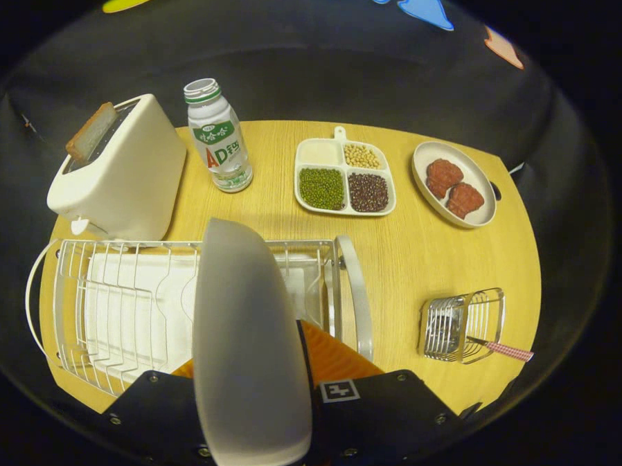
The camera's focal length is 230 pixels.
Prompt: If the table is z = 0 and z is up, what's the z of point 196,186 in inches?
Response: About 0.0 inches.

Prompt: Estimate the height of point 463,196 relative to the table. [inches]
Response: About 0.9 inches.

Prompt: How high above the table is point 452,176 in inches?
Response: About 0.9 inches.

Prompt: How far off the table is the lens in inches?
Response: About 11.5 inches.

